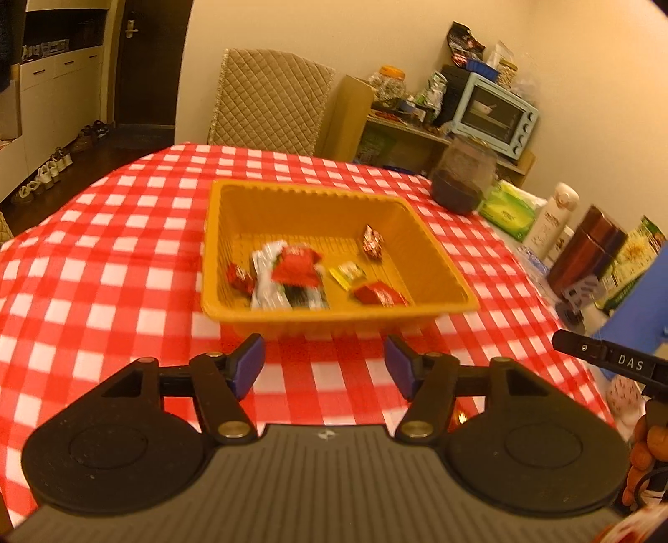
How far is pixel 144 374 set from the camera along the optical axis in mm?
78

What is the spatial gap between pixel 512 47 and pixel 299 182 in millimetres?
1589

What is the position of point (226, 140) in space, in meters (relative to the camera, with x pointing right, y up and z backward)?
(-0.386, 0.482, -1.105)

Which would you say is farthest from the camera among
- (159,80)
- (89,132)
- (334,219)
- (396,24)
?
(159,80)

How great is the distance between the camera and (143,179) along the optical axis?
43.7 centimetres

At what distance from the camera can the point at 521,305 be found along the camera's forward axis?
0.44 meters

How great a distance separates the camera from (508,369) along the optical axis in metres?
0.08

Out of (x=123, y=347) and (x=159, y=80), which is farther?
(x=159, y=80)

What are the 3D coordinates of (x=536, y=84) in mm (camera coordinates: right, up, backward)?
(1026, 871, -1063)

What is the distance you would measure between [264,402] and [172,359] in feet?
0.29

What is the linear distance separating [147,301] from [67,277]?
11.1 centimetres

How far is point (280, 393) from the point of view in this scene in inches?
9.74

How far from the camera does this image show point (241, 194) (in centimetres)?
36.8

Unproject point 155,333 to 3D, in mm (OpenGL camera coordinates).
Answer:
(-158, -65, -254)

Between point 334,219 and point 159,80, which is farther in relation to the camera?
point 159,80

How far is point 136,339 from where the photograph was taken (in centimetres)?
24.1

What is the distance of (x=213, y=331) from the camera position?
27.6 cm

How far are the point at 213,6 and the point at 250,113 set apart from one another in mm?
575

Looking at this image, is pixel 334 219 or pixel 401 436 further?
pixel 334 219

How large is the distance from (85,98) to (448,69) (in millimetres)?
2804

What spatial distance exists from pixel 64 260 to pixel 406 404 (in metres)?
0.41

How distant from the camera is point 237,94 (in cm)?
100.8

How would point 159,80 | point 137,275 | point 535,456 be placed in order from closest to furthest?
point 535,456 < point 137,275 < point 159,80
